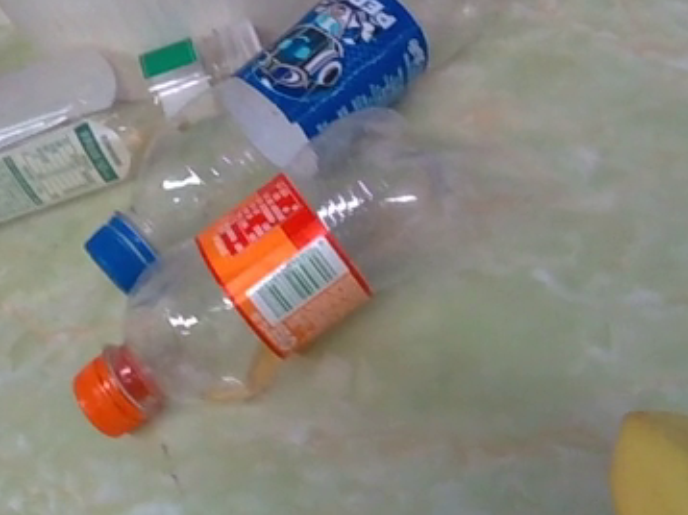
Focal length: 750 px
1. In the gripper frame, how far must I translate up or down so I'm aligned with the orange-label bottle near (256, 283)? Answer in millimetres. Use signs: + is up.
-71
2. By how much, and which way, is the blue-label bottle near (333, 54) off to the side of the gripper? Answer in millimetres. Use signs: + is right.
33
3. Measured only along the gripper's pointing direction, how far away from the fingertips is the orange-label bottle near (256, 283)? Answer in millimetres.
145
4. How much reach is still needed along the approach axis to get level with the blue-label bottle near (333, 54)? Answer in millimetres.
244
